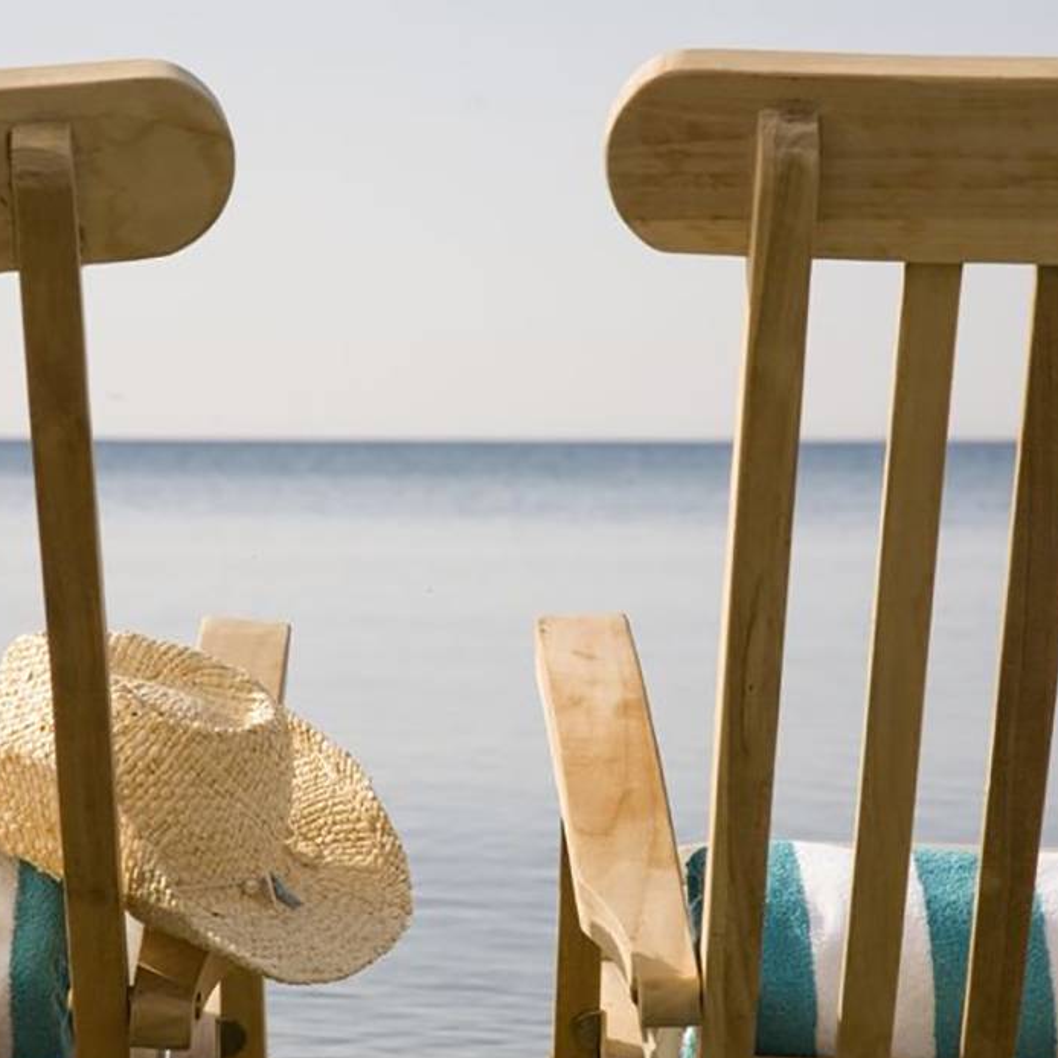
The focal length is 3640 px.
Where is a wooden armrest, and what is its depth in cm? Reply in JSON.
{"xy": [619, 813], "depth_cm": 208.8}
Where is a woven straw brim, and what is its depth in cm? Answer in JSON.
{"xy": [179, 901], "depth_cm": 206.7}
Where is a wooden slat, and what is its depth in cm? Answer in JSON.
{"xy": [752, 639], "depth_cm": 190.1}
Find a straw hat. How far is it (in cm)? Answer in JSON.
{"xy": [189, 807], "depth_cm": 215.8}
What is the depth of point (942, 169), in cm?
182.5
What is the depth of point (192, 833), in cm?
215.3
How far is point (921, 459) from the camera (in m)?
1.86
